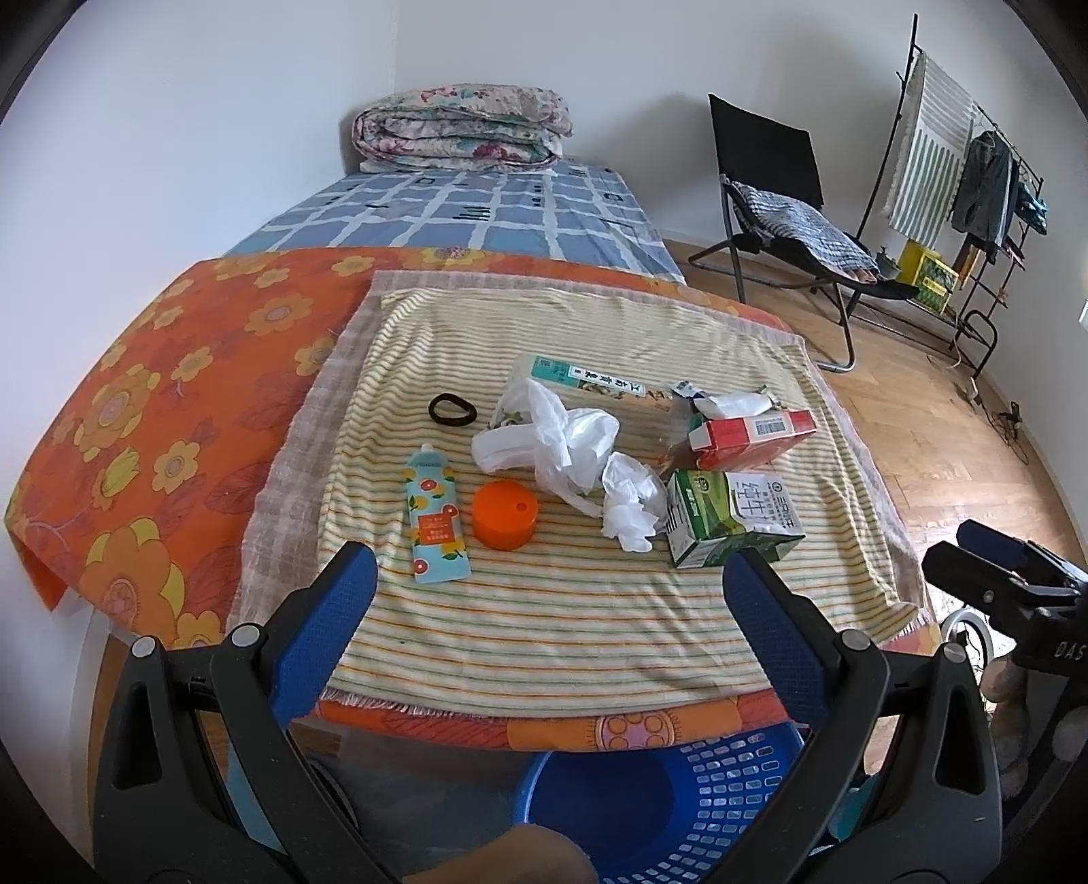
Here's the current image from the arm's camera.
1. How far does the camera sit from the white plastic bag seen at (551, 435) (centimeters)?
26.3
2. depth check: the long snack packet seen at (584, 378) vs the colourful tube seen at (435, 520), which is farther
long snack packet
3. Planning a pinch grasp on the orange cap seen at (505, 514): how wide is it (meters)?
0.046
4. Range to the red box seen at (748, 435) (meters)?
0.288
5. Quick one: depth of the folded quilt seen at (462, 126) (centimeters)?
108.3
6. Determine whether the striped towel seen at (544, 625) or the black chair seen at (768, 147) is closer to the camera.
striped towel
